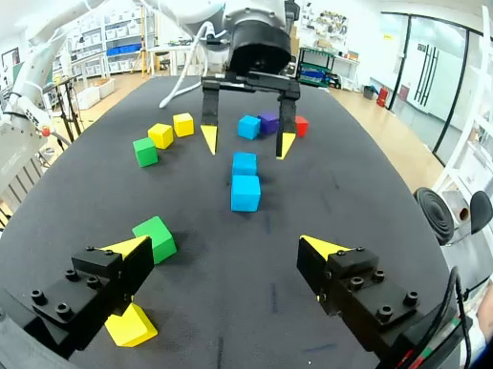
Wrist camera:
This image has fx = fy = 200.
If this picture were projected onto a translucent screen, which side would the yellow cube at pixel [161, 133] be on for someone watching from behind it: left or right? right
If the image is split into two equal columns numbered 0 and 1 from the left, which holds the yellow cube at pixel [161, 133], column 0 or column 1? column 0
If a torch held at the camera lights two identical objects, which ends up lit more strongly, the yellow cube at pixel [161, 133] or the green cube at pixel [163, 246]? the green cube
Explaining to a person looking back at the camera: is the blue cube at pixel [246, 185] on their left or right relative to the green cube at pixel [163, 246]? left
Using only one horizontal arrow key, which one, left or right, walks a crosshair from the blue cube at pixel [246, 185] onto the green cube at pixel [163, 246]? left
If the yellow cube at pixel [161, 133] and the green cube at pixel [163, 246] swapped places, would the yellow cube at pixel [161, 133] look smaller to the camera afterward? no
